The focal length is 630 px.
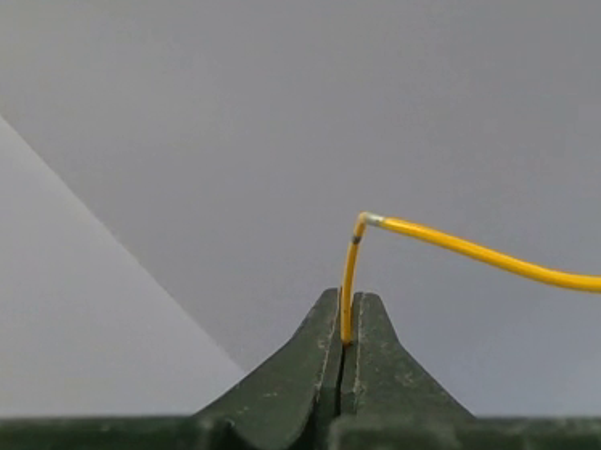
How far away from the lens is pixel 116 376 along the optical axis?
58.5cm

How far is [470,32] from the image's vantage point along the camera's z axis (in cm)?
61.6

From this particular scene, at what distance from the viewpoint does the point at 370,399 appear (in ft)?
0.266

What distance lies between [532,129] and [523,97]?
0.037 meters

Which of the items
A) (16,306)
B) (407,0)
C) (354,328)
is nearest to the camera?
(354,328)

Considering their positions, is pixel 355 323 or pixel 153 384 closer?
pixel 355 323

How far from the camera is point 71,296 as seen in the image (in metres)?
0.601

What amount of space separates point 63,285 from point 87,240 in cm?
8.4

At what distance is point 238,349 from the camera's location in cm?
77.4

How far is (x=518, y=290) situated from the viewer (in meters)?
0.722

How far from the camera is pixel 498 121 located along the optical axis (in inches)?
25.57

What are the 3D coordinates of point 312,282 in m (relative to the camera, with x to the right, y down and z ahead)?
(0.015, 0.066, 0.735)

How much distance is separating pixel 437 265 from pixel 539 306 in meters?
0.137

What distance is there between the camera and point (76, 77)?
0.658 metres

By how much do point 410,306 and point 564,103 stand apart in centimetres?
28.8

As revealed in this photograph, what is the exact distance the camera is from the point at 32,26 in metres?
0.637

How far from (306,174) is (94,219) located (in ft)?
0.770

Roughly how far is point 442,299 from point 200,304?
28.5cm

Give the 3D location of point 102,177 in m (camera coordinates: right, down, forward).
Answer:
(-0.209, -0.050, 0.700)

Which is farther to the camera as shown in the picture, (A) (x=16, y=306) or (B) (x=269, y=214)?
(B) (x=269, y=214)

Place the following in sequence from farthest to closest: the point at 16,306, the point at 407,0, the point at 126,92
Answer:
the point at 126,92 → the point at 407,0 → the point at 16,306

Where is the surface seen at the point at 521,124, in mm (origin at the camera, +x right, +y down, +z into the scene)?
(236, -107, 649)

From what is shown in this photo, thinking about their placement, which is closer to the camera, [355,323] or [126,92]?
[355,323]
